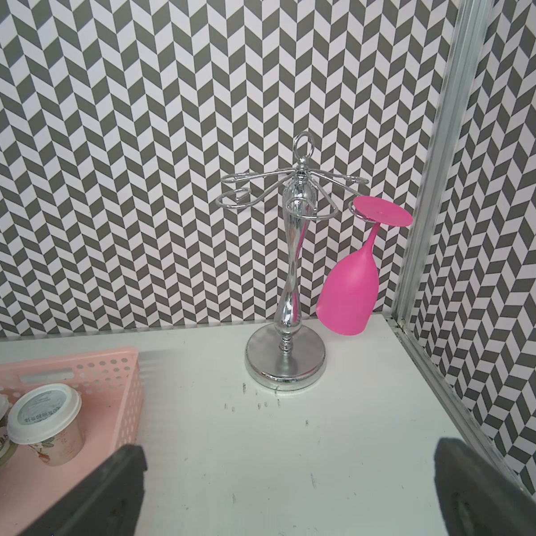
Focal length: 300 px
Q1. Lateral offset, tool tip to the salmon-pink basket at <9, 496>?
A1. 309 mm to the left

Q2. Question for the scene: gripper goes 200 mm ahead in its facing direction — is the salmon-pink basket still beyond it?
A2. Nope

Q3. how far is the yogurt tub at <44, 427> in front of gripper along the direction its pointing
A3. Approximately 173 mm

Q4. How far is the salmon-pink basket displaced vertically from the end effector's aim, in the end effector frame?
A4. 276 mm down

